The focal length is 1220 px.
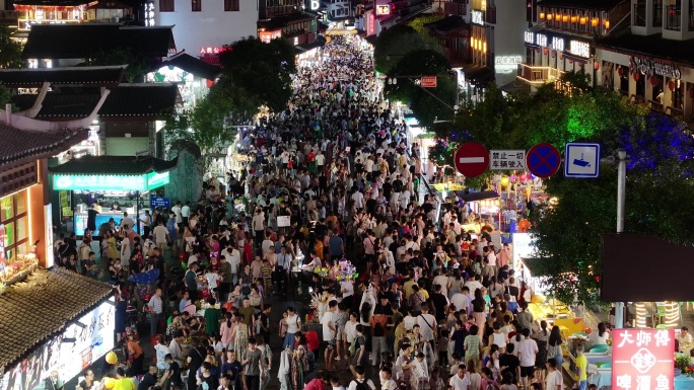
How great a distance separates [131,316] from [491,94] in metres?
15.3

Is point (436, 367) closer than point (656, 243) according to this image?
No

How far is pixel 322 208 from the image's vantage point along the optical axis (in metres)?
31.9

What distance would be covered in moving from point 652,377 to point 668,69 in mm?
22261

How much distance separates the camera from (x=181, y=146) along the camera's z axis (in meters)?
36.8

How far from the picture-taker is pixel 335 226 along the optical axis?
1126 inches

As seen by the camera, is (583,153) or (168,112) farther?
(168,112)

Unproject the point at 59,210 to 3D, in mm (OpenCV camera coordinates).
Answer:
(-8047, 426, 34000)

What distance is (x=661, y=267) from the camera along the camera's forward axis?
14.0 m

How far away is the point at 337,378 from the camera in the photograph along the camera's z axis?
1666 centimetres

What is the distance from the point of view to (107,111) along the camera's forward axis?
36594mm

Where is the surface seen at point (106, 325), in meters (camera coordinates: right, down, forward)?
(-3.74, 2.03, 18.84)

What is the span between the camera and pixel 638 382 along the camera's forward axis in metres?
13.3

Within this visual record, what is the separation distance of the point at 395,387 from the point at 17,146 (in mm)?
6258

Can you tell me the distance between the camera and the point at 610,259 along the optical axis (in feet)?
45.7

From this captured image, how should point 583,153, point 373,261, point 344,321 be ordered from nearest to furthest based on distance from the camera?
1. point 583,153
2. point 344,321
3. point 373,261

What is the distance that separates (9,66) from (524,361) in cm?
4762

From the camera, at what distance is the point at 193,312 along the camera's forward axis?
69.8ft

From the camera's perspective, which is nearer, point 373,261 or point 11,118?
point 11,118

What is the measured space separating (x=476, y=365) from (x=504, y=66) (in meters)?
43.6

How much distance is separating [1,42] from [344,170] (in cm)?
3195

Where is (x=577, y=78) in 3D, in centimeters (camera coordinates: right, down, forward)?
(642, -325, 3381)

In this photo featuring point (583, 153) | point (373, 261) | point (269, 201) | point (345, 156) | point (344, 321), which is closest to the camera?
point (583, 153)
